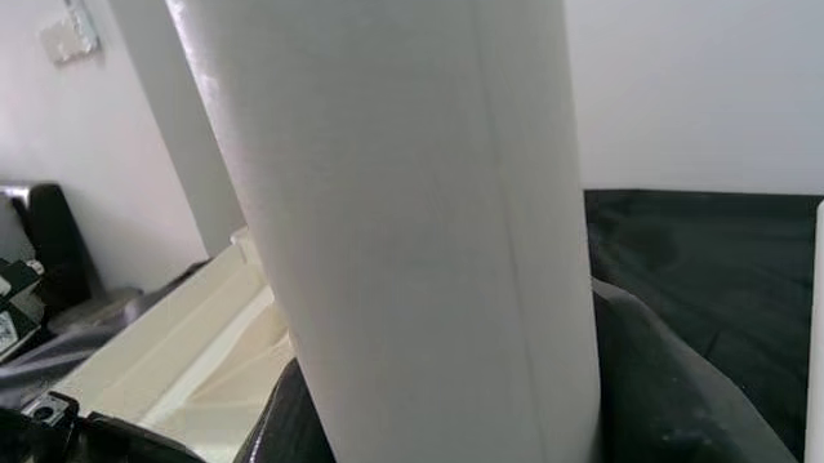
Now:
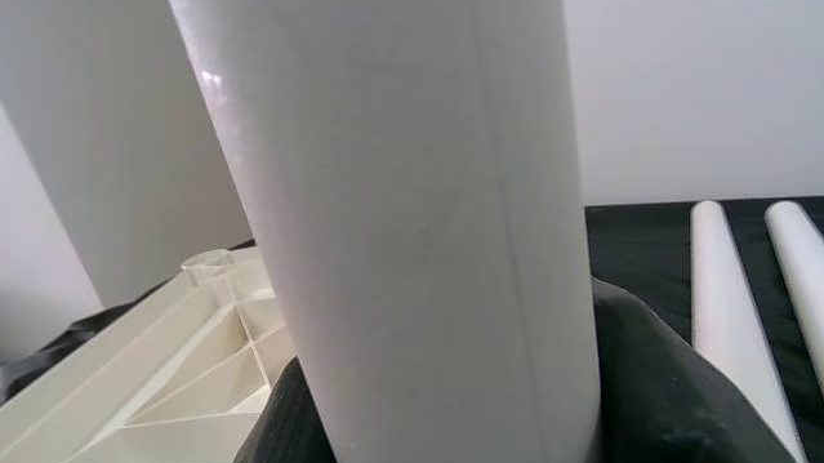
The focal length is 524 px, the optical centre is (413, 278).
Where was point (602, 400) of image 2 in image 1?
on the gripper
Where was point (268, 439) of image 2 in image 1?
on the gripper
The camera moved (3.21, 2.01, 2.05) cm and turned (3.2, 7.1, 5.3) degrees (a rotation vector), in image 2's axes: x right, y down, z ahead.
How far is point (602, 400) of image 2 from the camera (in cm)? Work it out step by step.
Same point in image 1: it moves with the camera, so can't triangulate
Depth ≈ 6.3 cm
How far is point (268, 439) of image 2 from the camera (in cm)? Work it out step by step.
Same point in image 1: it moves with the camera, so can't triangulate
Depth ≈ 6.2 cm
